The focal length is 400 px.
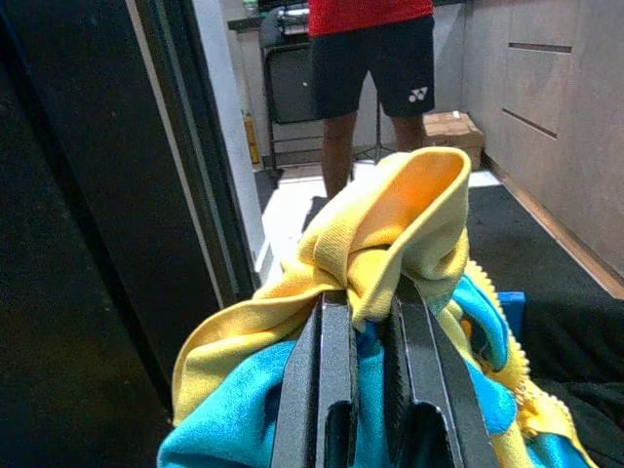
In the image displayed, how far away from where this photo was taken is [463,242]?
0.101 meters

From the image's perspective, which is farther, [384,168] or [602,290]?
[602,290]

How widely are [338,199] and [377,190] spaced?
1.3 centimetres

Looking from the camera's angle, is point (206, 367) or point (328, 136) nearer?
point (206, 367)

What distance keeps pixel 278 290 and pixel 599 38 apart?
1.291 metres

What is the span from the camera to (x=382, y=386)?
0.286 ft

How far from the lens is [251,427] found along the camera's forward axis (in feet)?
0.286

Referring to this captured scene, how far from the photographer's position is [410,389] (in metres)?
0.070

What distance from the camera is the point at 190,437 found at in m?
0.086

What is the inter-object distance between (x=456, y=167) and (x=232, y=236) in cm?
103.4

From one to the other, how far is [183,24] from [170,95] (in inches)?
7.16

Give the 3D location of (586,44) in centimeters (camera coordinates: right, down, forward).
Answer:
(73.8, -52.0, 108.6)

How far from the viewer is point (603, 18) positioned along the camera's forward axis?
100.9cm

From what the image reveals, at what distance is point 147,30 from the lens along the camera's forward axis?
78.2 centimetres

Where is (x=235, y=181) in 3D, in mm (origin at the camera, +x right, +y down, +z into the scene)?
(-216, -145, 1090)

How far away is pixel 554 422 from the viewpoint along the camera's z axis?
162 mm

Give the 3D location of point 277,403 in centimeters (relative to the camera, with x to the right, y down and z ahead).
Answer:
(-0.8, 3.8, 9.0)

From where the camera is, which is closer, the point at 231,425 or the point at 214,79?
the point at 231,425

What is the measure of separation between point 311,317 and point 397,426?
0.028 m

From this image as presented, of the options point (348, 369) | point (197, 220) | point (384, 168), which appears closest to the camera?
point (348, 369)

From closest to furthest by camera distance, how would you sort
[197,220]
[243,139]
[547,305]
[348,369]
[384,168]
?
[348,369] → [384,168] → [547,305] → [197,220] → [243,139]

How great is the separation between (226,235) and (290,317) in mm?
1007

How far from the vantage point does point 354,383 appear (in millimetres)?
72
